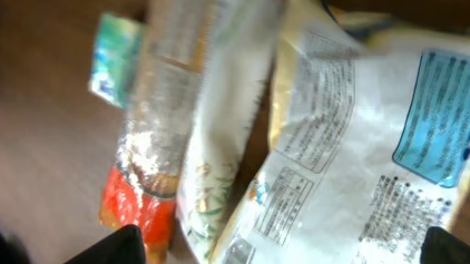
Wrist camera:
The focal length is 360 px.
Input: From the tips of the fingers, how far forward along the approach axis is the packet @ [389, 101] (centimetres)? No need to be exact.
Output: 9 centimetres.
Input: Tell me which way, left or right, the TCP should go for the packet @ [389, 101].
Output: Right.
